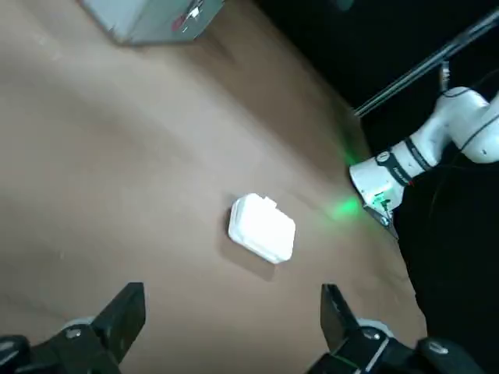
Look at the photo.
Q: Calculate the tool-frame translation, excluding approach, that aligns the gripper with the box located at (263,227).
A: Move 0.022 m right and 0.041 m down.
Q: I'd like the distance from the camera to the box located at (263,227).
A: It's roughly 0.452 m from the lens.
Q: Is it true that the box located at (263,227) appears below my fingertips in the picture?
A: No.
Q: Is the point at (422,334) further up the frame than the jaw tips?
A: No.
